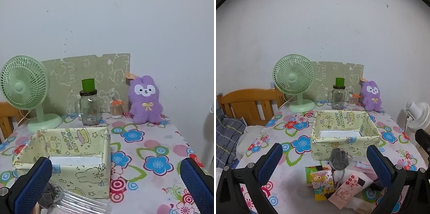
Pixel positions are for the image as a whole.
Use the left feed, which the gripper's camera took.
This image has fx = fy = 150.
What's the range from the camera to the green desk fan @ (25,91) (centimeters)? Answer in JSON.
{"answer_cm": 48.1}

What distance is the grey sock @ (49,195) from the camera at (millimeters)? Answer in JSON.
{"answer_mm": 230}

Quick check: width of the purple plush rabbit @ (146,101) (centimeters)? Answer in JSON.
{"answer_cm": 12.1}

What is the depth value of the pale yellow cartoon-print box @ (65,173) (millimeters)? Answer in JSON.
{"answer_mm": 255}

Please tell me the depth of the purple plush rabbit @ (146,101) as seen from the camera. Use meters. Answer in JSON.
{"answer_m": 0.612}

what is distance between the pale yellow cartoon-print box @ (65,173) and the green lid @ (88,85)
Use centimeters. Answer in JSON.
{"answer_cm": 39.4}

